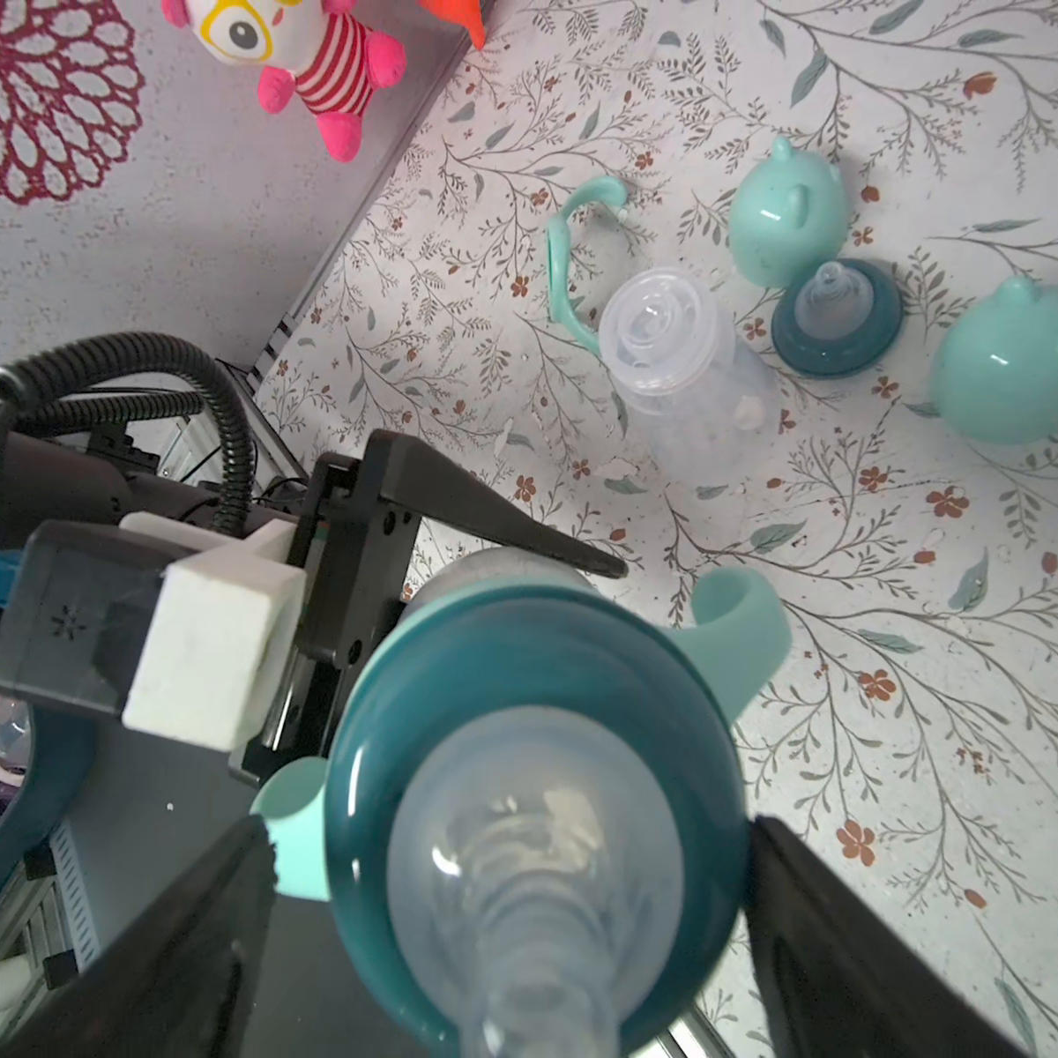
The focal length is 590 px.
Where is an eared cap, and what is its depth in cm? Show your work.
Pixel: (785, 219)
Edge pixels: (734, 196), (842, 244)
Apparent span = √((842 - 734)² + (244 - 196)²) = 118 px
Physical span ≈ 6.9 cm
Distance = focal length · physical span / apparent span = 590 · 6.9 / 118 = 34.5 cm
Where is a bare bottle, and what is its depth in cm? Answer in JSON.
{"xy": [674, 357], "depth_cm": 25.4}
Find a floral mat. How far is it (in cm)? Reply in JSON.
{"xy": [1041, 639], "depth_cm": 27.8}
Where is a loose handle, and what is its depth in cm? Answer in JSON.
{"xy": [559, 258], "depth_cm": 39.9}
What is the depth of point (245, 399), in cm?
66.5
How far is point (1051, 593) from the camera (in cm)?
28.0
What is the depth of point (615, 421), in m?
0.417
